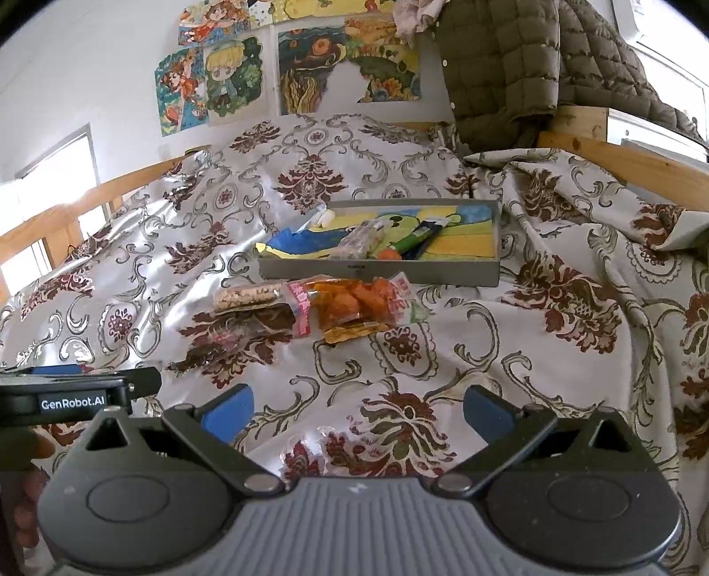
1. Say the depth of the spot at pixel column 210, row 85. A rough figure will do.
995 mm.
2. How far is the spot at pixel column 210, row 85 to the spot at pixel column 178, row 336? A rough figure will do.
1184 mm.
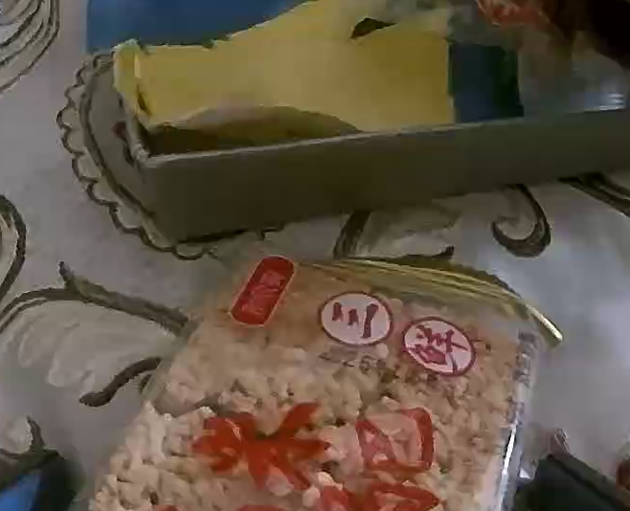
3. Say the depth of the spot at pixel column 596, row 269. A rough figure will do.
180 mm.
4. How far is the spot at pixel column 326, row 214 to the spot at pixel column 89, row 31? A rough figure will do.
75 mm.
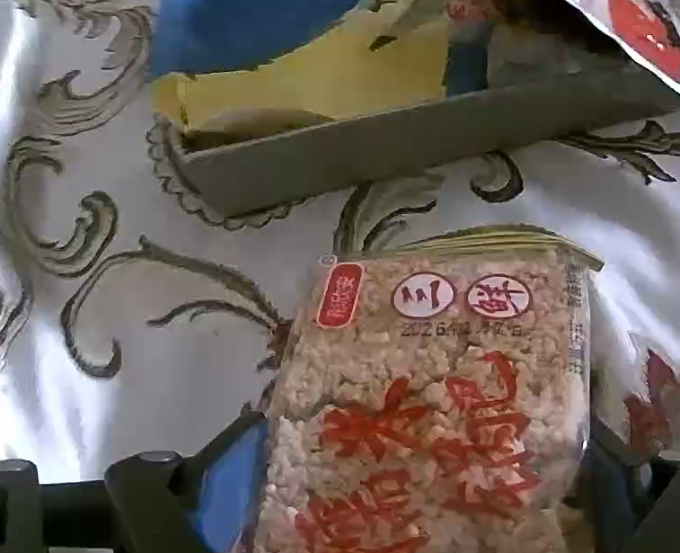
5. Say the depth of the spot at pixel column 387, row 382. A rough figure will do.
130 mm.
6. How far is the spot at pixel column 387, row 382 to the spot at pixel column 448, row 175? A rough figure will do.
109 mm.
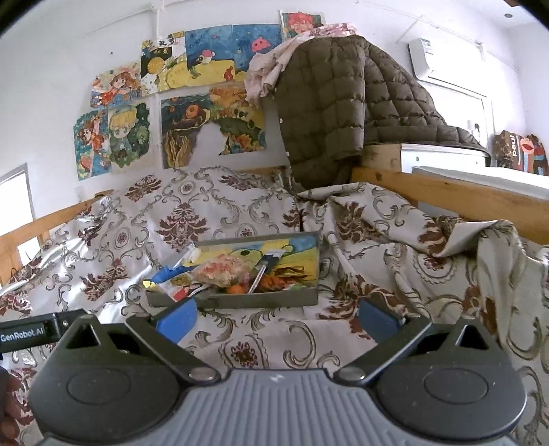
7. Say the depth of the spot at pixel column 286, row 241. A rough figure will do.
639 mm.
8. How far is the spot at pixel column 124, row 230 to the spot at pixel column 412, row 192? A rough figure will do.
794 mm.
